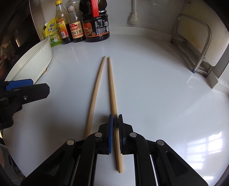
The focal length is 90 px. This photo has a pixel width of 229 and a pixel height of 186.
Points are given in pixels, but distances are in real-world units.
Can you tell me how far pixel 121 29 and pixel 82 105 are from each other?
0.36 meters

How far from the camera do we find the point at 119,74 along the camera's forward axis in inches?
7.06

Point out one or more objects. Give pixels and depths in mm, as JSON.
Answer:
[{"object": "white counter", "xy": [157, 85], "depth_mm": 160}]

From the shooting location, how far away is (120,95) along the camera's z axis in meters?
0.15

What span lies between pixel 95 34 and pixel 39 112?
0.984 feet

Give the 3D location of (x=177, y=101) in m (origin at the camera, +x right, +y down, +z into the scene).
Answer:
(0.121, 0.008, 0.139)

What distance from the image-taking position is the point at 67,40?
0.30 m

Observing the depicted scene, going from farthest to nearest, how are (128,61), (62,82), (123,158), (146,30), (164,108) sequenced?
1. (146,30)
2. (128,61)
3. (62,82)
4. (164,108)
5. (123,158)

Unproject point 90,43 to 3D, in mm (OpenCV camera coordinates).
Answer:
(-94, -204, 280)

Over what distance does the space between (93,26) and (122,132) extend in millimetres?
324

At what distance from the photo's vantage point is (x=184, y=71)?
183mm

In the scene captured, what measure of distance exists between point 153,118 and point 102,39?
0.31 metres

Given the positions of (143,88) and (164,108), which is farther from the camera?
(143,88)

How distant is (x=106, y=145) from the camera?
70mm

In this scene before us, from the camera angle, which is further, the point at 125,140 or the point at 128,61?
the point at 128,61

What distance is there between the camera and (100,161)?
0.319 ft

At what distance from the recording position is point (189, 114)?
12.3cm

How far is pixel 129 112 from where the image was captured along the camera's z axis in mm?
135
